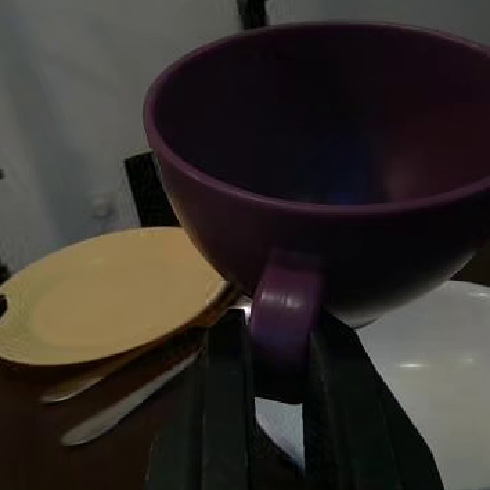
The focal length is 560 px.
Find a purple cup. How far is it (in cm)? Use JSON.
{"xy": [342, 161], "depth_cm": 17.2}
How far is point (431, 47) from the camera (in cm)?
14.5
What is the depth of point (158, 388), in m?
0.367
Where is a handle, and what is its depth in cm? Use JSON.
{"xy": [287, 296], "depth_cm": 9.7}
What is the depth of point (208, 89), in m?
0.155
